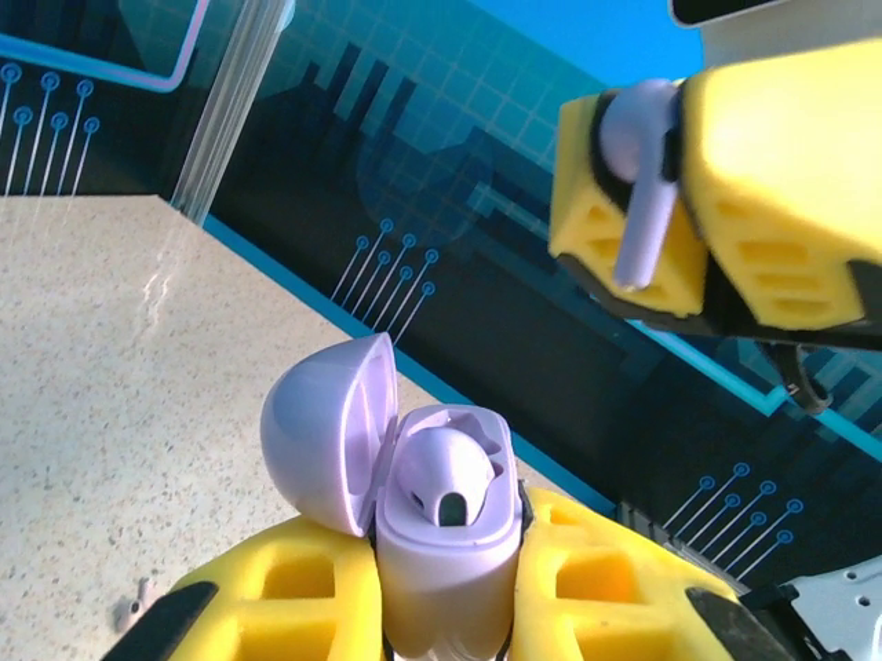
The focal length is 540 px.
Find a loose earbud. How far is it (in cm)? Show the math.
Location: (637, 165)
Endpoints: (638, 83), (638, 289)
Apparent size = 289 - 83 = 206 px
Physical size ≈ 3.2 cm
Distance from the camera = focal length × physical size / apparent size = 540 × 3.2 / 206 = 8.4 cm
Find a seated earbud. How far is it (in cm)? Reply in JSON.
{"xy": [444, 482], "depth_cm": 6.8}
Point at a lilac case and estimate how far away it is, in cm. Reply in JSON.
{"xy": [438, 558], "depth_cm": 6.5}
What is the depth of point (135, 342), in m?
0.469
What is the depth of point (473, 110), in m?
0.649
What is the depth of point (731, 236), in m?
0.088
